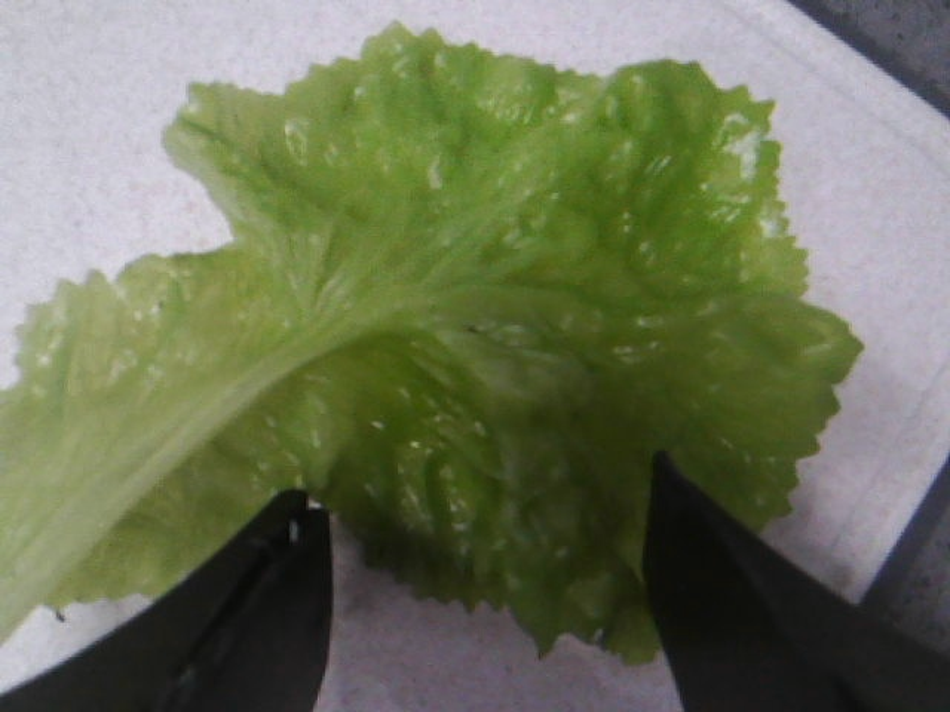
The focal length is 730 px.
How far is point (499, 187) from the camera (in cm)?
12.9
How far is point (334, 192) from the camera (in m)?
0.13
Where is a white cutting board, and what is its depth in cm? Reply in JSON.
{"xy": [97, 73], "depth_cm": 14.7}
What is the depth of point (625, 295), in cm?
12.6
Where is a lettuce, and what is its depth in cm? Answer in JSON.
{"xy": [506, 278], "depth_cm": 12.2}
